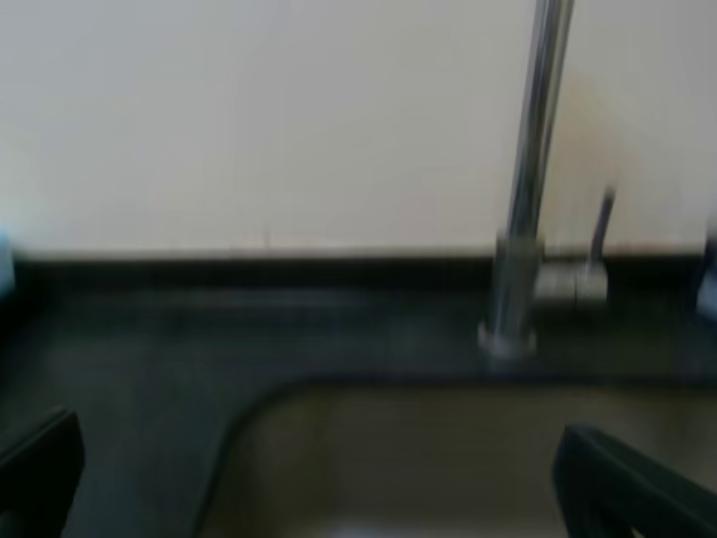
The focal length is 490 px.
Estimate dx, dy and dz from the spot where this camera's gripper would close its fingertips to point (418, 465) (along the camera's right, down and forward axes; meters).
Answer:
(0.050, 0.114, 0.263)

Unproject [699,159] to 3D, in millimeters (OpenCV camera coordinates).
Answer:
(309, -100, 462)

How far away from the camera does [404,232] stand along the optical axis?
1.595 ft

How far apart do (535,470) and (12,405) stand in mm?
407

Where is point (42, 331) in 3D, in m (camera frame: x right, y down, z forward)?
(-0.319, 0.063, 0.469)

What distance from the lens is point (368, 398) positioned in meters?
0.376

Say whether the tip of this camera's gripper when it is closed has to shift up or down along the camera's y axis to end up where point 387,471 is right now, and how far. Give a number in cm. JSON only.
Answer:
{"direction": "down", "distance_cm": 11.8}

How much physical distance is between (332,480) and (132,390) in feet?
0.591

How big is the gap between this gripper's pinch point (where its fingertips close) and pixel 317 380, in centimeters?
30.5

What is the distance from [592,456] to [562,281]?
423 mm

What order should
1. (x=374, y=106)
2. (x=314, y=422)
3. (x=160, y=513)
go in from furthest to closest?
(x=374, y=106), (x=314, y=422), (x=160, y=513)

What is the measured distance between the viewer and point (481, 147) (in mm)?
457

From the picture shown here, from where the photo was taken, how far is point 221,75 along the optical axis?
1.421 ft

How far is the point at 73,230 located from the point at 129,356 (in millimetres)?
157

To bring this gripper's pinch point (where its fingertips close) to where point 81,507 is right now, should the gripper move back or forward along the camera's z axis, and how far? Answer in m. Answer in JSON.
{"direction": "forward", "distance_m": 0.190}

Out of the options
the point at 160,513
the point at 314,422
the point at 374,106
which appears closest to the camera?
the point at 160,513

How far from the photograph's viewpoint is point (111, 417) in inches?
14.11

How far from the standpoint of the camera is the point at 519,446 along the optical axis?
364 millimetres

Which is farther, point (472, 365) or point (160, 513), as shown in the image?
point (472, 365)

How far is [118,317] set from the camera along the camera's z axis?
490mm

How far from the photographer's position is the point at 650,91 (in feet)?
1.448

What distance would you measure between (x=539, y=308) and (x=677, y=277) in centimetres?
14.0

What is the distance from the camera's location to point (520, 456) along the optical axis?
362 millimetres

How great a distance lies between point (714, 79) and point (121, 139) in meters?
0.535

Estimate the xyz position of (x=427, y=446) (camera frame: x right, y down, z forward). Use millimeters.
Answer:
(51, 131, 364)

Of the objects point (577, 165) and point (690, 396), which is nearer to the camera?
point (690, 396)

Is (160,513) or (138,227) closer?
(160,513)
